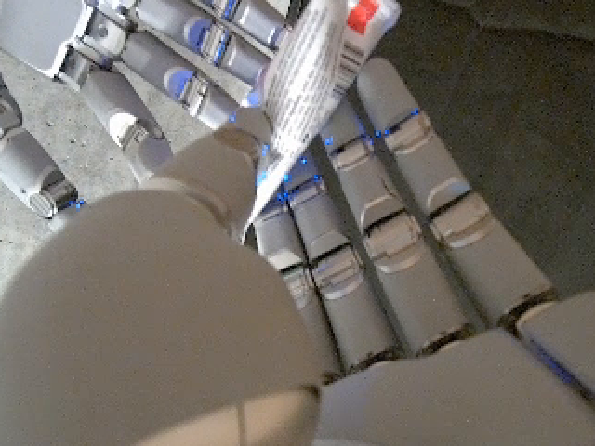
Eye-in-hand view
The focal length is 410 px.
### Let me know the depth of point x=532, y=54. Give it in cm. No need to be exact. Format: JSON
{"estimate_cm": 47}

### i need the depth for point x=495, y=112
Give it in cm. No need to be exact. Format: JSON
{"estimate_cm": 50}

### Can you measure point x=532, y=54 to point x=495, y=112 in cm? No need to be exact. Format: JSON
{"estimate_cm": 6}

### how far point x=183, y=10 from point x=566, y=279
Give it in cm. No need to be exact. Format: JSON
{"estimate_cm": 43}

